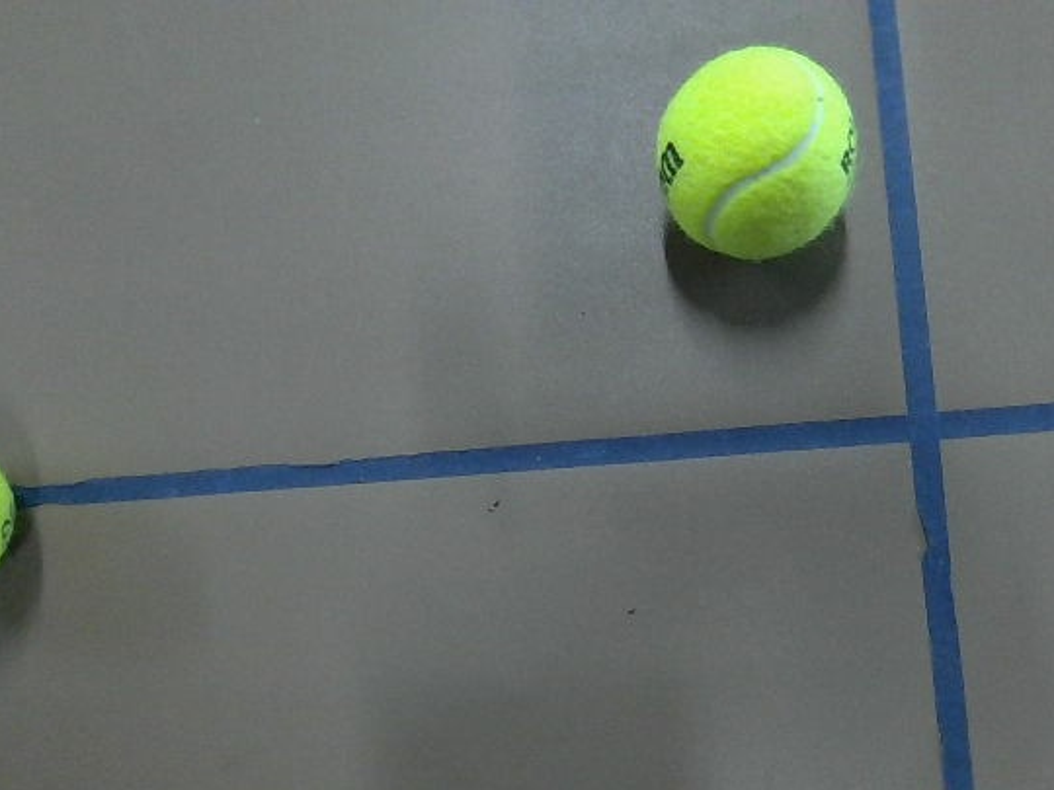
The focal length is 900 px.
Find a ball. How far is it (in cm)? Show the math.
Pixel: (758, 131)
Edges: (756, 47), (756, 260)
Span in pixels = 260 − 47 = 213 px
Real span ≈ 6.6 cm
Distance from the camera = focal length × real span ÷ span in pixels = 900 × 6.6 ÷ 213 = 27.9 cm
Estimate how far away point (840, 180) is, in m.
0.289
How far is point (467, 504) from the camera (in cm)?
34.6
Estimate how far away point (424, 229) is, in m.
0.358
